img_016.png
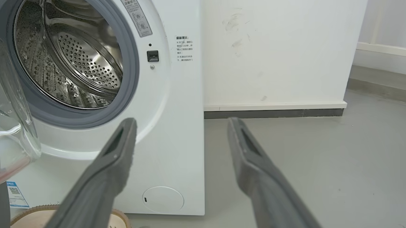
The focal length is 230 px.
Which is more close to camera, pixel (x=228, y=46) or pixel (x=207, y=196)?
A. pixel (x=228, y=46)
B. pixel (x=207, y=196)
B
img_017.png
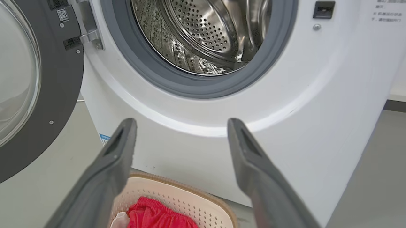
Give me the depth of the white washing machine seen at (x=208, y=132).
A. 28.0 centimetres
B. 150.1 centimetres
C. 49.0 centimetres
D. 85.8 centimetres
C
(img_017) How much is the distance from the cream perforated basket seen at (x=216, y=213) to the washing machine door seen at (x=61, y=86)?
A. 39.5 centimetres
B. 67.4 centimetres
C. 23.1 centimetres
A
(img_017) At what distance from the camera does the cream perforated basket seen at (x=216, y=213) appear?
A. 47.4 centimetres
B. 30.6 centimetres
A
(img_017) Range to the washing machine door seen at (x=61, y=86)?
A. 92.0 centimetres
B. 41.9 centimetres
B
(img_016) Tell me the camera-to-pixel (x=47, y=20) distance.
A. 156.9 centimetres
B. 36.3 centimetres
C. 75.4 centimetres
C
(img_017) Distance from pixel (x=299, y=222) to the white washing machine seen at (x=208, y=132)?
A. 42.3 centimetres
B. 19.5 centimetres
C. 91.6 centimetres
A
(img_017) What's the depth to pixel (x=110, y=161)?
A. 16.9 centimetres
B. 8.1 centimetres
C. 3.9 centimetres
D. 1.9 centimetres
B
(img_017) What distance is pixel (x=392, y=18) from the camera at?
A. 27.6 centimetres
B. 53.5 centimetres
A
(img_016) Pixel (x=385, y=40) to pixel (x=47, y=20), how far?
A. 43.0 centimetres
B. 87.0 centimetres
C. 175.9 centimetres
C
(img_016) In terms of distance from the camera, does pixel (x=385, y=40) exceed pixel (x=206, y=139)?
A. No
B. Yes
B
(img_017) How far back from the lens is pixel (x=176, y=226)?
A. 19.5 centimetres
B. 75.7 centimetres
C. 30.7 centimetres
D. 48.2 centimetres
D
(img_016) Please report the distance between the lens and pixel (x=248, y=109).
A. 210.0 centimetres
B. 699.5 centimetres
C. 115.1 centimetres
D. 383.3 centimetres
C
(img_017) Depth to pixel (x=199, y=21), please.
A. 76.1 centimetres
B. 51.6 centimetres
A
